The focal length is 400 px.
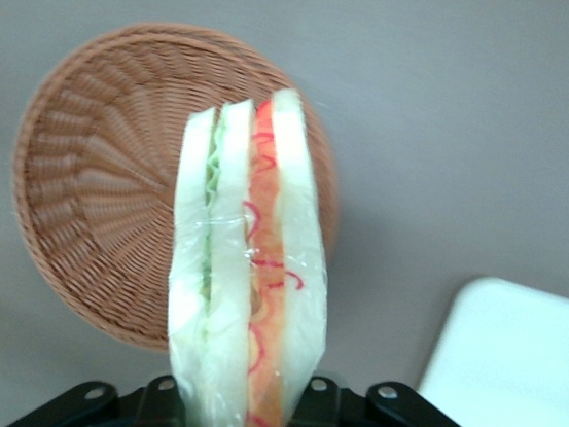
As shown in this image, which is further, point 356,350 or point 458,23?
point 356,350

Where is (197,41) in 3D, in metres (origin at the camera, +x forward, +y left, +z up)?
(0.324, 0.071, 0.139)

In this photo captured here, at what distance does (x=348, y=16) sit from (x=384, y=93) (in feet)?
0.247

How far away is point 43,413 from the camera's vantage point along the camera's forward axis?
0.331 ft

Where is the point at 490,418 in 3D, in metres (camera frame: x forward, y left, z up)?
(0.424, -0.222, -0.221)

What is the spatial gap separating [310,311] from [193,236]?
0.145 ft

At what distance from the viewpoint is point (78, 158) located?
0.390 metres

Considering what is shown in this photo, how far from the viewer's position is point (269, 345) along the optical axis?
0.356 feet

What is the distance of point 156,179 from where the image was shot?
0.393 meters

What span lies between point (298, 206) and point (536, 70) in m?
0.345

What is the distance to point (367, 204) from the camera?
39.3 cm

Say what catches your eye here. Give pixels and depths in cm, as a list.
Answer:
- tray (527,374): 41.2 cm
- sandwich (250,291): 11.5 cm
- round basket (106,199): 40.1 cm

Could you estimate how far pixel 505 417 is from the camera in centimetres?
42.3

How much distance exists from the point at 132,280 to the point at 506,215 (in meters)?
0.380

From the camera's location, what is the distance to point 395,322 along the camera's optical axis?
1.357 feet

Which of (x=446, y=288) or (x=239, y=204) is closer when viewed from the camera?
(x=239, y=204)

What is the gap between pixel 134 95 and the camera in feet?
1.238

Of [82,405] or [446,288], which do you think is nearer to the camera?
[82,405]
